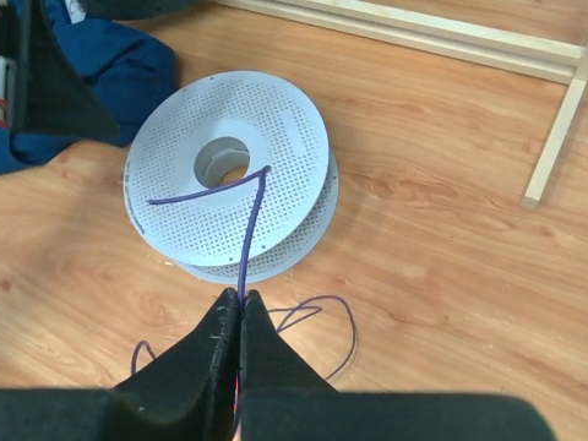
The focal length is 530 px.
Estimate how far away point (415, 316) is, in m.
0.46
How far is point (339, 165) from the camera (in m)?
0.53
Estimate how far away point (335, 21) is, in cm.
57.2
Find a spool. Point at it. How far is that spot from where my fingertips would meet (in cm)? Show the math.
Where the fingertips would meet: at (240, 301), depth ~ 14.9 cm
Spool: at (239, 121), depth ~ 49.8 cm
Forward = object depth - fingertip depth = 49.8 - 14.9 = 34.9 cm
Right of the fingertips ~ -1.5 cm
Down from the fingertips ~ -12.3 cm
Straight-line distance = sqrt(forward**2 + right**2 + down**2) = sqrt(34.9**2 + (-1.5)**2 + (-12.3)**2) = 37.0 cm
